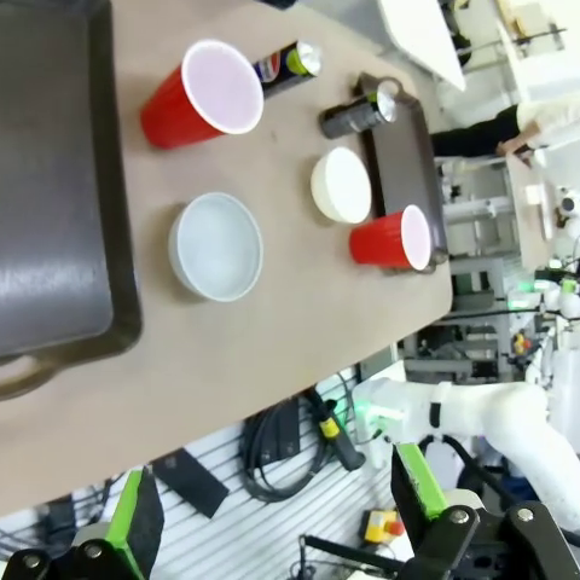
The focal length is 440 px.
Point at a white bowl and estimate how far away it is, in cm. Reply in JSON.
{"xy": [218, 245], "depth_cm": 50.5}
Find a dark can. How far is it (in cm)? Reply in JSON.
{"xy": [288, 64], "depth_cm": 47.9}
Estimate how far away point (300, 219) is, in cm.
65.3
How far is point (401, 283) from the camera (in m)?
0.907
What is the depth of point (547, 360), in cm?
202.3
